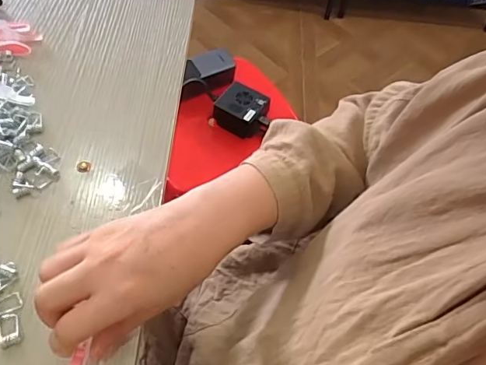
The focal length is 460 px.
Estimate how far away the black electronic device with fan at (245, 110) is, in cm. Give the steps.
Opposite edges: (216, 98), (268, 124)
True size ≈ 10.3 cm
Size in pixels = √((268 - 216)² + (124 - 98)²) = 58 px
Depth = focal length · true size / size in pixels = 460 · 10.3 / 58 = 81.7 cm
